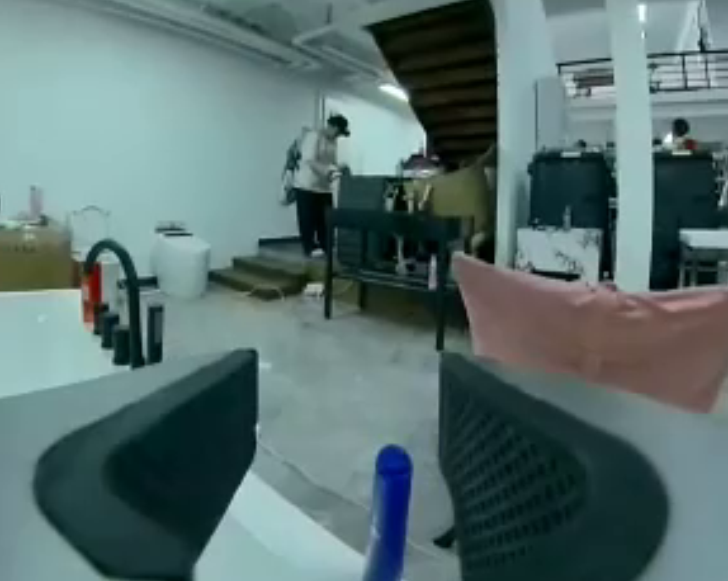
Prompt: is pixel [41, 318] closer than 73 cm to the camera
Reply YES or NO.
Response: NO

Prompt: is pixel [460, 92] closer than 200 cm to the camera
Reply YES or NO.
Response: NO

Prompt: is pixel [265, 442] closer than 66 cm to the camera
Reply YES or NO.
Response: NO

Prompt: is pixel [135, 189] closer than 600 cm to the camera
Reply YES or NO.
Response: YES

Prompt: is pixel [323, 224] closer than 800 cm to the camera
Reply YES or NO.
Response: YES

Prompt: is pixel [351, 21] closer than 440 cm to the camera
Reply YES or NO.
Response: YES

